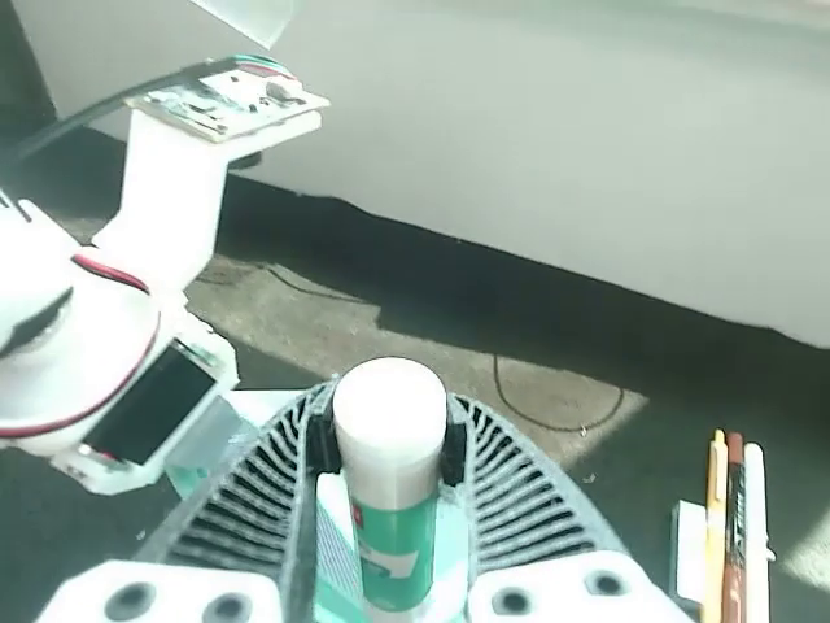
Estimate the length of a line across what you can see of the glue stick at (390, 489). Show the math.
True size ≈ 1.9 cm
Endpoints: (348, 489), (437, 489)
Apparent size = 437 - 348 = 89 px
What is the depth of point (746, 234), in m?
0.455
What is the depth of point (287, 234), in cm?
59.8
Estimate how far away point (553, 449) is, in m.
0.416
